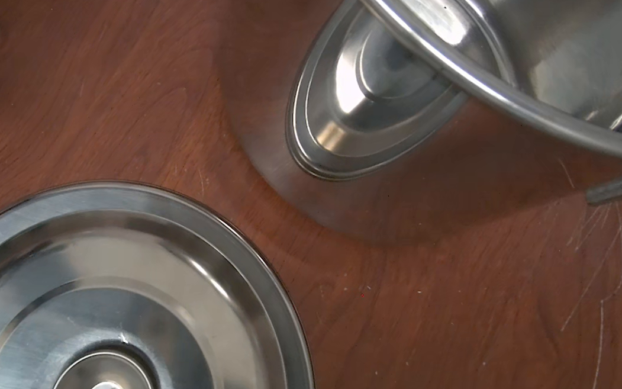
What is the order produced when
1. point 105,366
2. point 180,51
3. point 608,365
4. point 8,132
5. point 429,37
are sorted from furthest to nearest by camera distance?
point 608,365 → point 180,51 → point 8,132 → point 105,366 → point 429,37

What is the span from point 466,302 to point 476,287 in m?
0.014

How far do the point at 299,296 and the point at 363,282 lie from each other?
0.162 ft

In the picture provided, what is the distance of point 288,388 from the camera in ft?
0.817

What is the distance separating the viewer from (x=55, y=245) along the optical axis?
0.705 feet

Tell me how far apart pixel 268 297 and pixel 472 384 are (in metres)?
0.158

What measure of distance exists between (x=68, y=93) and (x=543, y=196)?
0.277m

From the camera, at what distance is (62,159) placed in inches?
9.41

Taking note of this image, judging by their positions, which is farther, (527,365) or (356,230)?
(527,365)

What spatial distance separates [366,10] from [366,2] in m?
0.012

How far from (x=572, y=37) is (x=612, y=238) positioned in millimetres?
156

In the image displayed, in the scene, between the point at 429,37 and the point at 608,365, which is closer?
the point at 429,37

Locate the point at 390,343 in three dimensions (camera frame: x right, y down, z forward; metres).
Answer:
(0.052, 0.098, 0.290)

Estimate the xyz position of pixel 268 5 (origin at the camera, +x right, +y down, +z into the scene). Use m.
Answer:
(-0.021, -0.077, 0.185)

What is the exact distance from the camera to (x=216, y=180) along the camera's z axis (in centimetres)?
27.6

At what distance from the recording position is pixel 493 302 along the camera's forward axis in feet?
1.085

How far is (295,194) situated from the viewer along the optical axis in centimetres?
26.3

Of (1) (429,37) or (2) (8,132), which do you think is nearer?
(1) (429,37)

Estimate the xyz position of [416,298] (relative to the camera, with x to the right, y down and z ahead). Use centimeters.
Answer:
(7.2, 7.2, 30.8)

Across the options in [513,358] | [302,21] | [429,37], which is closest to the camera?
[429,37]

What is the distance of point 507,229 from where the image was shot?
356 mm

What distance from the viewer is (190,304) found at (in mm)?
236

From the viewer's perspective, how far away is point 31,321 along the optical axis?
195 millimetres
